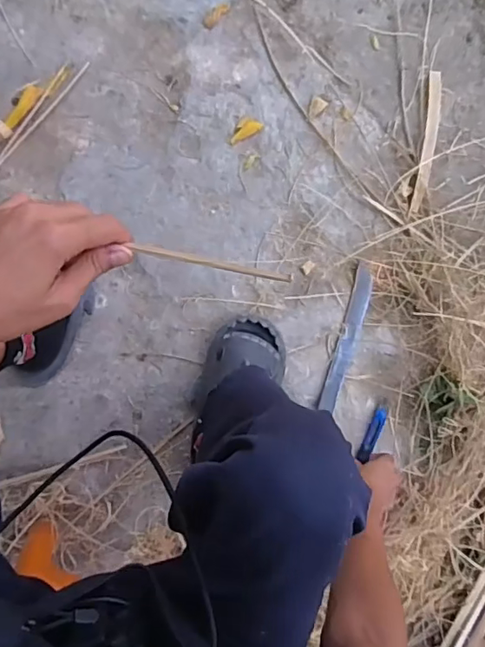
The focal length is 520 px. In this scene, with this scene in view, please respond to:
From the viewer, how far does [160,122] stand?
3.153 feet

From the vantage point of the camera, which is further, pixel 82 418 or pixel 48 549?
pixel 82 418

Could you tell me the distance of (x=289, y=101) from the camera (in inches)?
38.84

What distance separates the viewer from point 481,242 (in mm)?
981

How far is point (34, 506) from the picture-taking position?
2.824ft

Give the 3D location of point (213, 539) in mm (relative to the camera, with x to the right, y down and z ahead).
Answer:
(-23, 165, 394)

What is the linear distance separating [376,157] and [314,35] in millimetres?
260

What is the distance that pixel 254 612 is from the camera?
38.6 centimetres

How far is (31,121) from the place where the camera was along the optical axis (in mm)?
931

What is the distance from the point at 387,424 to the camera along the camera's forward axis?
955mm

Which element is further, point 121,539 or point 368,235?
point 368,235

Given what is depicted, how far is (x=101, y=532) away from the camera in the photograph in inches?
34.12

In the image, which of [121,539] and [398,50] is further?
[398,50]

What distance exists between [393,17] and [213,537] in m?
1.009

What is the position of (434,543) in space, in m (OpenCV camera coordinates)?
(0.339, 0.389, 0.906)

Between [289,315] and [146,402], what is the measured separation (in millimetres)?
296

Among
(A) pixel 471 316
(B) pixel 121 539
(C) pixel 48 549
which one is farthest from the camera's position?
(A) pixel 471 316

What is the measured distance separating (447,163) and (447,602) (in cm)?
81.0

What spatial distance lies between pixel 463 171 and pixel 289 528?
868mm

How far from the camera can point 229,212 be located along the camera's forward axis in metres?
0.951

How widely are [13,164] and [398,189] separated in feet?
2.253

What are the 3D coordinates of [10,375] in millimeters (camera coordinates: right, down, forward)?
(-395, 90, 899)

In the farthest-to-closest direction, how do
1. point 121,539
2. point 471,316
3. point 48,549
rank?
point 471,316, point 121,539, point 48,549
